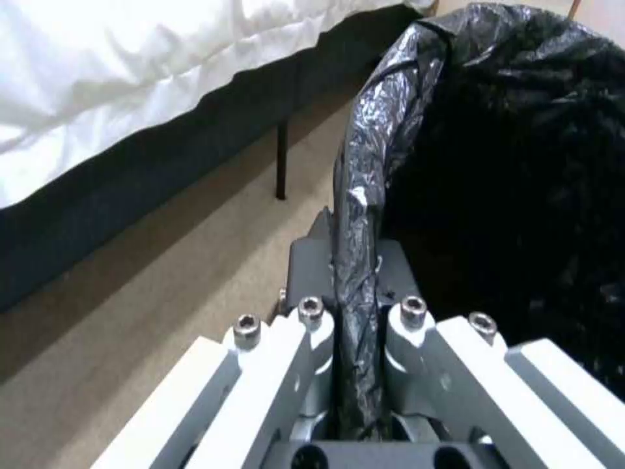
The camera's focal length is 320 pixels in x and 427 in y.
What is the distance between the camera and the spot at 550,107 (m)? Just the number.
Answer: 0.154
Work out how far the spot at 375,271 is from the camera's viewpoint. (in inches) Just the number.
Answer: 4.2
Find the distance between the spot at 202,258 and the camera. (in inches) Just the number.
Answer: 27.8
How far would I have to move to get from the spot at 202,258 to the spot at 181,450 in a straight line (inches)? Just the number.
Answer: 26.5
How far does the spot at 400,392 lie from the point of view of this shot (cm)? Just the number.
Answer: 9.2
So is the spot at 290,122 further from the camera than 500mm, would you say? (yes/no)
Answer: yes
